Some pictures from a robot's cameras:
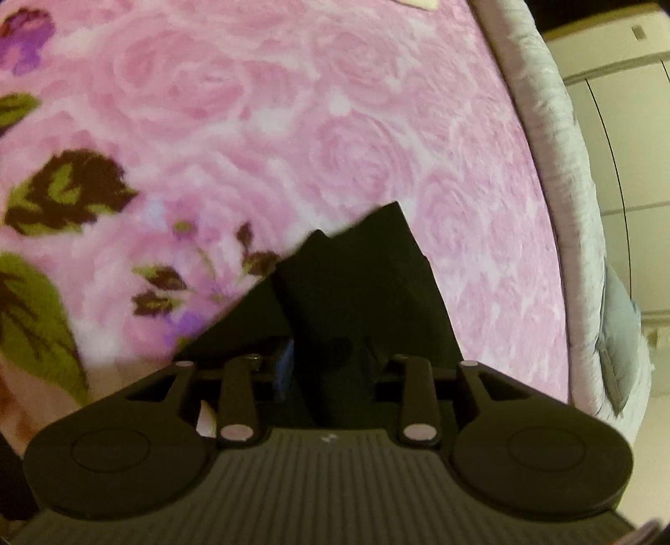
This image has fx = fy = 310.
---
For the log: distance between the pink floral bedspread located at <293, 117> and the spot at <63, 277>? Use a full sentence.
The distance separating the pink floral bedspread located at <293, 117> and the spot at <63, 277> is roughly 0.161 m.
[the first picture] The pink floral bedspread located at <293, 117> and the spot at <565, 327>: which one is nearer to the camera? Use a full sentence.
Looking at the pink floral bedspread located at <293, 117> and the spot at <565, 327>, the camera sits closer to the pink floral bedspread located at <293, 117>.
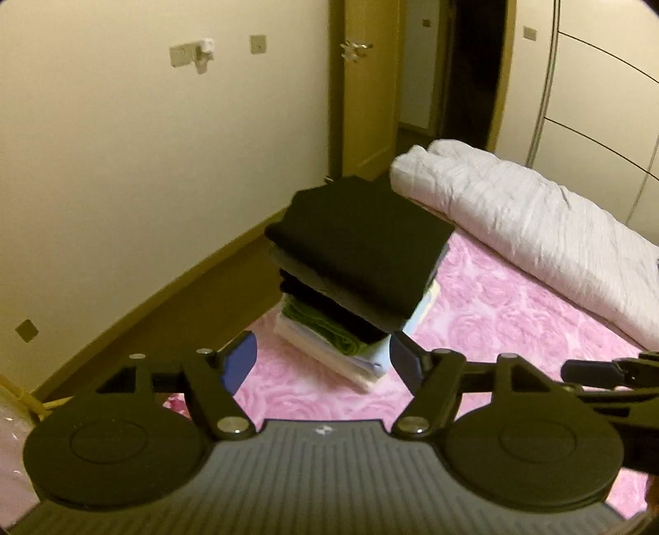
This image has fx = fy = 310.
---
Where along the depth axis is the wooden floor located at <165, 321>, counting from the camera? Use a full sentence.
Seen from the camera, the wooden floor located at <165, 321> lies at a depth of 1.249 m.
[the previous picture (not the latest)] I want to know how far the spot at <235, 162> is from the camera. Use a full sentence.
In camera coordinates, the spot at <235, 162> has a depth of 0.156 m.
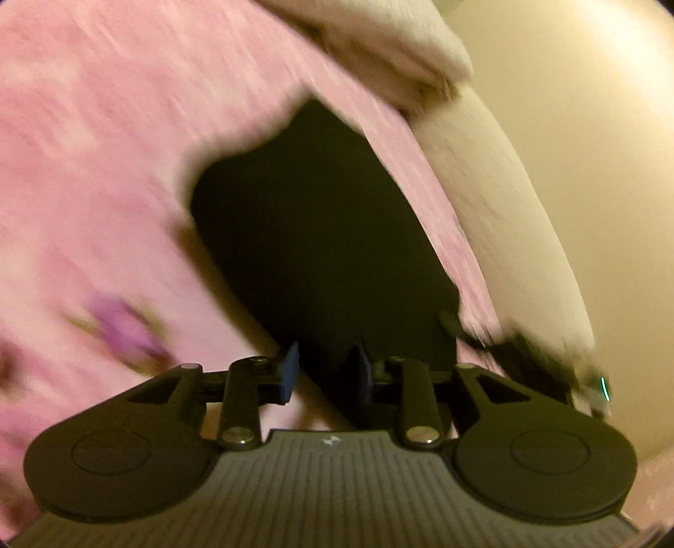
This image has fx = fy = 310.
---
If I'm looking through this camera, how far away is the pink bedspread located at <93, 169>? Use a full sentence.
Relative to the camera, the pink bedspread located at <93, 169> sits at a depth of 0.132 m.
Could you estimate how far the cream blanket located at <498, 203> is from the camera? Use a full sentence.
Seen from the camera, the cream blanket located at <498, 203> lies at a depth of 0.779 m.
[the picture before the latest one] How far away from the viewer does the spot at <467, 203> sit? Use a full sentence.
The depth at the spot at <467, 203> is 0.796 m.
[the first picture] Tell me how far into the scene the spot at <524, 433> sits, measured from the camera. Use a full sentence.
In camera coordinates, the spot at <524, 433> has a depth of 0.053 m.
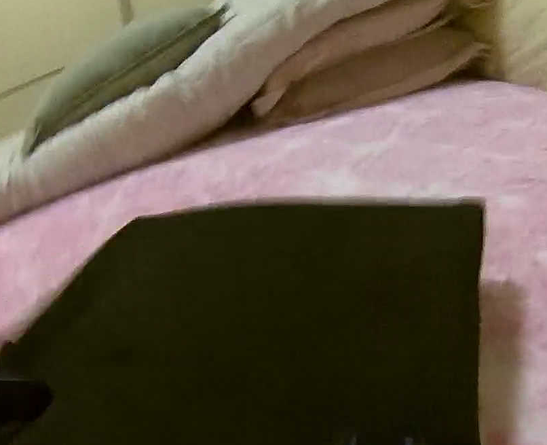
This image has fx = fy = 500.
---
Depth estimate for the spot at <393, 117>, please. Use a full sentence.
In camera coordinates, the spot at <393, 117> has a depth of 0.744 m.
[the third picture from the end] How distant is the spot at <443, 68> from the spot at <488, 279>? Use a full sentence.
In the real scene, the spot at <488, 279> and the spot at <443, 68> are separated by 2.588 m, point to point.
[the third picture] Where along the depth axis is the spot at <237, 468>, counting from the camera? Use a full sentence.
The spot at <237, 468> is at a depth of 0.049 m.
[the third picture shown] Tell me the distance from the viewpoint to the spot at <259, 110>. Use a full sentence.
The depth of the spot at <259, 110> is 0.307 m.
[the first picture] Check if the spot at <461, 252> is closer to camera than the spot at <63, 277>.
no
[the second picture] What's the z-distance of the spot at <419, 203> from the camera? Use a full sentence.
Seen from the camera, the spot at <419, 203> lies at a depth of 0.935 m.
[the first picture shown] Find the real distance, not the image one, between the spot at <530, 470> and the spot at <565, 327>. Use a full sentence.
The straight-line distance between the spot at <530, 470> and the spot at <565, 327> is 0.850 m.
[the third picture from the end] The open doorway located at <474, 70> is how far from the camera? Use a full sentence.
Looking through the camera, the open doorway located at <474, 70> is about 2.173 m away.
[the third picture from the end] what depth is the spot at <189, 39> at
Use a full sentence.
Judging by eye, the spot at <189, 39> is 0.797 m from the camera.
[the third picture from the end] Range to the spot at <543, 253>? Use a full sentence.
Seen from the camera, the spot at <543, 253> lies at a depth of 0.680 m.
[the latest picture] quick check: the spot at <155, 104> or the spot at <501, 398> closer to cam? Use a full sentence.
Looking at the spot at <155, 104> and the spot at <501, 398>, the camera sits closer to the spot at <501, 398>.
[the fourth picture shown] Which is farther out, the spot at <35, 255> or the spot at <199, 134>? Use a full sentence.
Between the spot at <35, 255> and the spot at <199, 134>, the more distant from the lens is the spot at <199, 134>.
